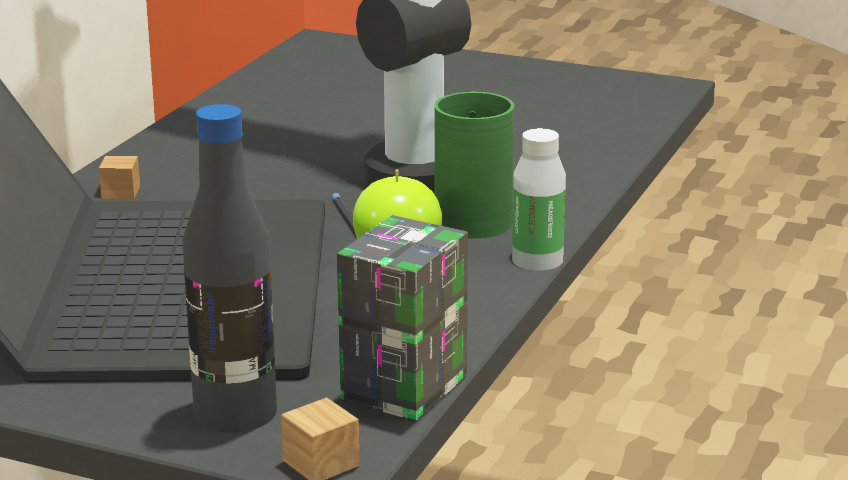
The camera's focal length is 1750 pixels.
[request] Quick one: depth of the cube near (320, 440)? Use m.
[reply] 1.17 meters
[request] Where along the depth axis is the pen near (343, 209), counting from the camera? Use m.
[reply] 1.59 meters
[request] Relative to the camera, is the laptop near (122, 272) nearer than the spot at pixel (838, 65)? True or false?
[reply] true
[request] Tell me how far into the scene the spot at pixel (581, 150) sits, measured from the camera. Use m.
[reply] 1.74 meters
